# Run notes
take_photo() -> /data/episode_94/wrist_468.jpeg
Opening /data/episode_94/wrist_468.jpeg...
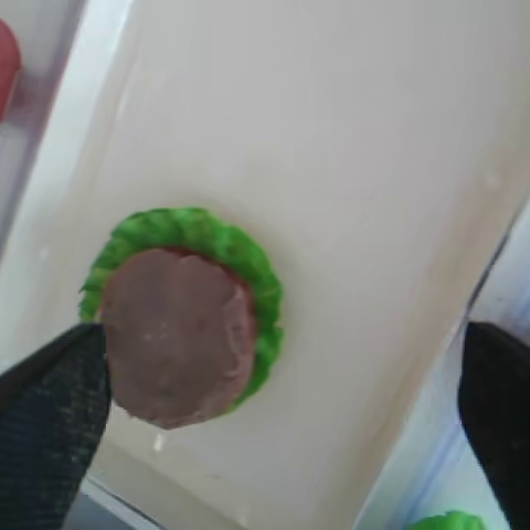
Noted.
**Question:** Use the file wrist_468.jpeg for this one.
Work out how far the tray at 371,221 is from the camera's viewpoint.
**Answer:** Around 27.7 centimeters.

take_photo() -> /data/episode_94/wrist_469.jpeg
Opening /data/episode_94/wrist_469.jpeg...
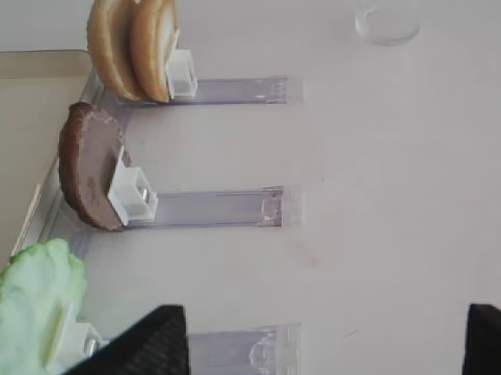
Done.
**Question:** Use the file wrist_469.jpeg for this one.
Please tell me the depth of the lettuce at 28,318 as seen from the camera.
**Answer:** Around 27.0 centimeters.

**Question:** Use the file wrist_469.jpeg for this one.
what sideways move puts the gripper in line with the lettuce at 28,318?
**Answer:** 15.6 centimeters left.

